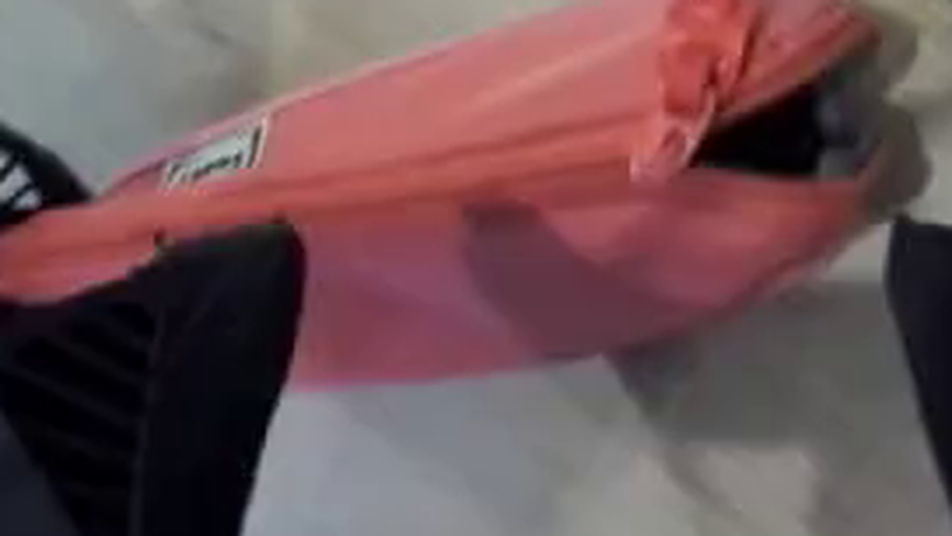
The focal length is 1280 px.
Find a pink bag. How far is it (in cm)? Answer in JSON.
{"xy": [568, 180], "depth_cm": 26.5}
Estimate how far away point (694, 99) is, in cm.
25.2
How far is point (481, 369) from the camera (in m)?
0.320
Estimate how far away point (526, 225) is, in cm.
27.3
